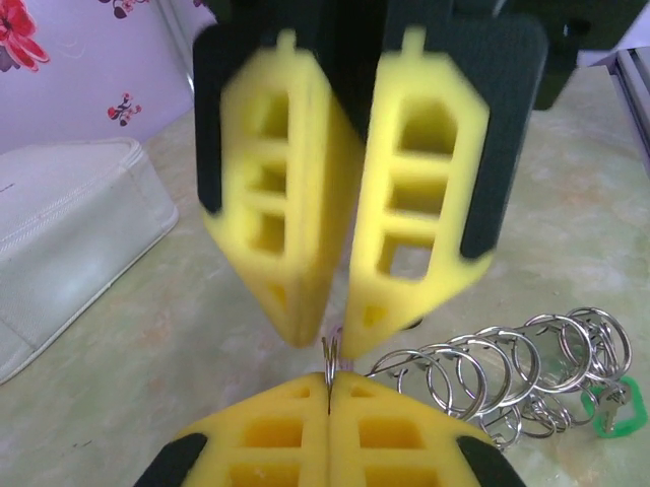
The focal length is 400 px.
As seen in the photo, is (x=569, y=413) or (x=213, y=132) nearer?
(x=213, y=132)

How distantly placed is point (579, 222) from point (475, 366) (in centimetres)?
17.1

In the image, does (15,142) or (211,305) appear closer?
(211,305)

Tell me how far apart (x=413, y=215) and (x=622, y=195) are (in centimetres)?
32.6

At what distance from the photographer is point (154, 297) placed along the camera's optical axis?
0.35 metres

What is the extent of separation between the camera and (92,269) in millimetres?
353

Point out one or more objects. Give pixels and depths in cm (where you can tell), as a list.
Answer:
- green tag (615, 407): 18.4 cm
- keyring (328, 355)

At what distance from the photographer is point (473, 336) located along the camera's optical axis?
0.23m

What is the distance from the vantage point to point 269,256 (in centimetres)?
8.6

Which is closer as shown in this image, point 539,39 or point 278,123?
point 539,39

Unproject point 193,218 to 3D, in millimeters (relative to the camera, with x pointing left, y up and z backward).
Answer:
(146, 27, -442)

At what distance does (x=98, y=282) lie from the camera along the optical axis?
358mm

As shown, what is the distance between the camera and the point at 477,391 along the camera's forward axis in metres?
0.20

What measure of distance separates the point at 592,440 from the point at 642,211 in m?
0.20

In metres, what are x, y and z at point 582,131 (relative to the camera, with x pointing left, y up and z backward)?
(-0.263, 0.114, -0.404)

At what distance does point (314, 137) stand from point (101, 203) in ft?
1.11

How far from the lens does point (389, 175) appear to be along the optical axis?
7.3 cm

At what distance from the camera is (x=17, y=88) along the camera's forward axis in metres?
0.55
